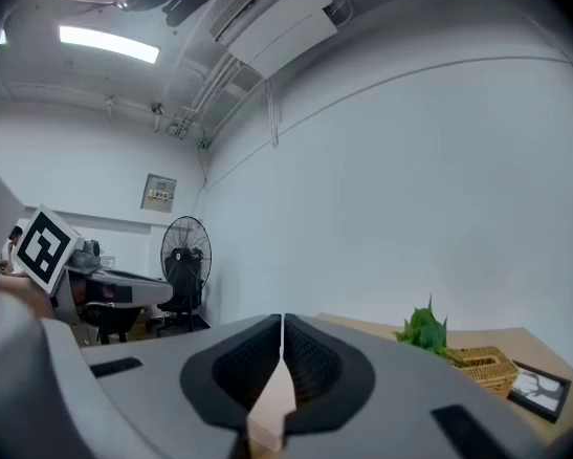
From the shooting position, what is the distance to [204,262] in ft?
4.889

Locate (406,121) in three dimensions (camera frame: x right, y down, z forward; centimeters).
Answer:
(64.5, -58.5, 64.1)

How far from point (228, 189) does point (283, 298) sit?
140.2 centimetres

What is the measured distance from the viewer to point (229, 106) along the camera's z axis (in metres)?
1.899

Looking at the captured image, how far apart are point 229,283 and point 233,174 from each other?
1259 mm

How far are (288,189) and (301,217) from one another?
0.839ft

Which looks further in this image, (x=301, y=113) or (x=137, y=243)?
(x=137, y=243)

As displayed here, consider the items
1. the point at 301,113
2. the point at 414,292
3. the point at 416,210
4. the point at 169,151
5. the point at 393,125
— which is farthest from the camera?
the point at 169,151

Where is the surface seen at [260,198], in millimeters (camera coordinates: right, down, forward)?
(-228, -272, 1362)

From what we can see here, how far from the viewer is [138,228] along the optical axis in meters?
1.780

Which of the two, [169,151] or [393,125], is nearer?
[393,125]

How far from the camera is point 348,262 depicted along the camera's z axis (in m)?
0.793

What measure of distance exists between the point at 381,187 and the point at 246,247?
3.781 feet

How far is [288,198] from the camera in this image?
113.7 centimetres

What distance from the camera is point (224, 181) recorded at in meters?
1.932

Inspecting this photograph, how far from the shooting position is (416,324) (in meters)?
0.229

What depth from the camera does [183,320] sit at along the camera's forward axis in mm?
1784

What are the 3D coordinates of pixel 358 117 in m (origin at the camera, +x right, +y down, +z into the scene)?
(0.453, -0.699, 0.834)

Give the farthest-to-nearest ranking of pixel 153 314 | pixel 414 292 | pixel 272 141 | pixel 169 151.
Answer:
pixel 169 151, pixel 153 314, pixel 272 141, pixel 414 292

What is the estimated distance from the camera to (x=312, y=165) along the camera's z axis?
1.031 meters

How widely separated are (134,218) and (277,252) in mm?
2139

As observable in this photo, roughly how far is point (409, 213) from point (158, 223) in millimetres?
2751

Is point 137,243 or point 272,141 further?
point 137,243
